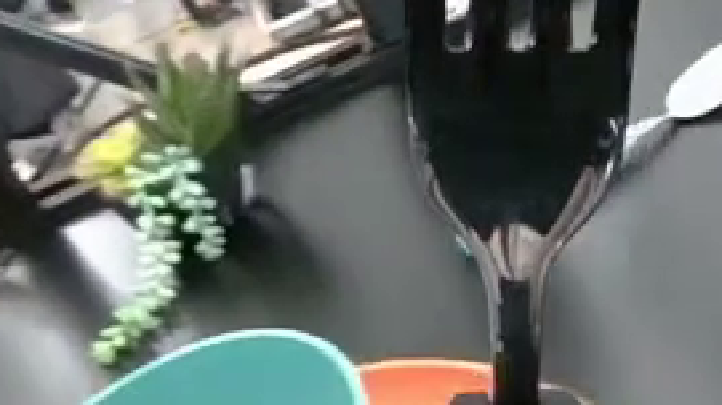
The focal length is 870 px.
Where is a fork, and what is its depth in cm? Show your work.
Position in the image: (515, 94)
Opposite edges: (414, 147), (622, 147)
Size in the image = 622 − 414 = 208 px
True size ≈ 2.5 cm
Distance = focal length × true size / size in the image = 870 × 2.5 / 208 = 10.5 cm
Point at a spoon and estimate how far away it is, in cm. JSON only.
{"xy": [710, 81], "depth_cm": 46.8}
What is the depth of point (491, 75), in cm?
10.4
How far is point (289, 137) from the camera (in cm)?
67.0
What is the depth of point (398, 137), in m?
0.592
